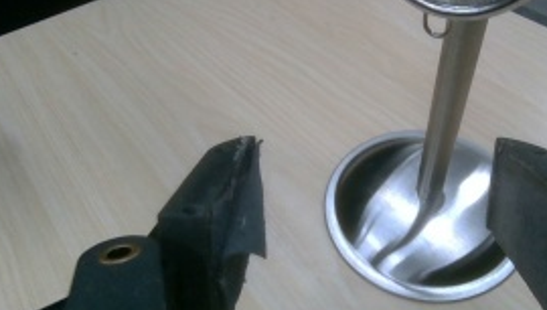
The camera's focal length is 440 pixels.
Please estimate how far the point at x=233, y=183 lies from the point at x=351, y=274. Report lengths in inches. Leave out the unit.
8.9

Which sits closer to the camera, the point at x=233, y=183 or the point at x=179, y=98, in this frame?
point at x=233, y=183

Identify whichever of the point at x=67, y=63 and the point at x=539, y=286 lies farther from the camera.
point at x=67, y=63

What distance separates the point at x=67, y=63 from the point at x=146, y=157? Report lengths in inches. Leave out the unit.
7.0

